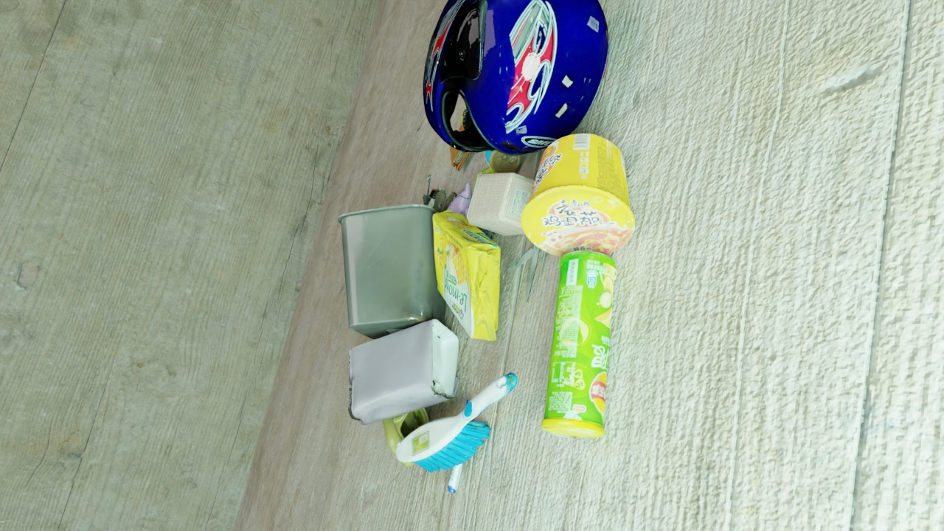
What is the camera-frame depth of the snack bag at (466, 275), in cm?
114.1
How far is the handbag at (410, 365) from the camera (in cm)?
121.3
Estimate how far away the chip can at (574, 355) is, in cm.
80.5
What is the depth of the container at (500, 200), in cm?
109.1
